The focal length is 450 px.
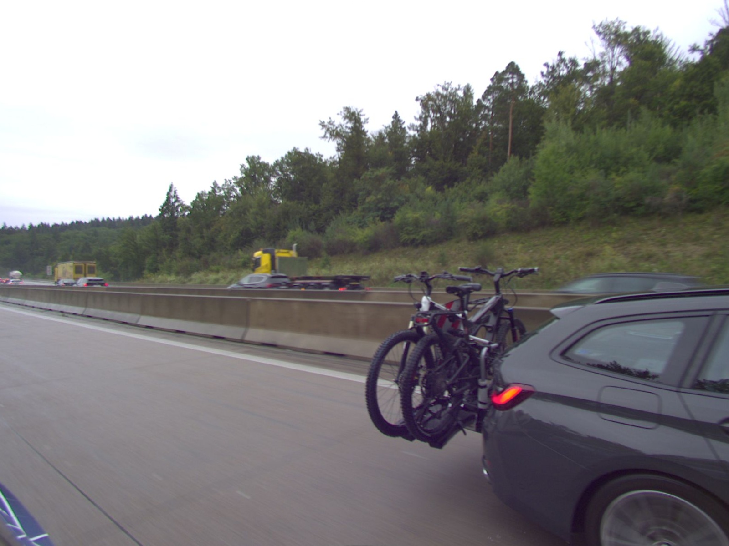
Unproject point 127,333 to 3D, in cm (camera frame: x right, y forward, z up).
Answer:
(-690, 1318, -171)

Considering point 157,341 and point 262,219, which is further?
point 262,219

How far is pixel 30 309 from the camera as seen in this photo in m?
24.9

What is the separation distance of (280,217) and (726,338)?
7541cm

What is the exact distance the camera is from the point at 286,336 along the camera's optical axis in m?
9.58

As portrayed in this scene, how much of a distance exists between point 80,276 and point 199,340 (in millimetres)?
64504

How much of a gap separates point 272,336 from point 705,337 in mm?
8044

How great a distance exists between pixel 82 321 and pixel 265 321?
1170cm

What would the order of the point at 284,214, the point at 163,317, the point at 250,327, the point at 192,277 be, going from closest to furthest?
the point at 250,327
the point at 163,317
the point at 192,277
the point at 284,214

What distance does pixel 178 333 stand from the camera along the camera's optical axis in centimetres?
1262

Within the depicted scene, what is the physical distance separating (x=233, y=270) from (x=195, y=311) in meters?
48.9

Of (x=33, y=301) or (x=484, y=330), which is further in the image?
(x=33, y=301)

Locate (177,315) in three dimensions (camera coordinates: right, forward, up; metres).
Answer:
(-5.34, 12.87, -1.17)

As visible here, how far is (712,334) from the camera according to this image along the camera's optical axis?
2.97 metres

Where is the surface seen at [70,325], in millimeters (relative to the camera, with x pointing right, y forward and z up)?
(-10472, 16075, -1799)

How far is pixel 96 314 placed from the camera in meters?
17.6

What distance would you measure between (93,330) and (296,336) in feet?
28.0

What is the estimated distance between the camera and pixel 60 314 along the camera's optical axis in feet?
67.7

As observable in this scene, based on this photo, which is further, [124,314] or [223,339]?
[124,314]

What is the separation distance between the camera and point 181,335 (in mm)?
12386

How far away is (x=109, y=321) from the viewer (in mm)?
16239

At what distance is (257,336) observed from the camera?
10.2 meters

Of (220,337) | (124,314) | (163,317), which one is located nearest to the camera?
(220,337)
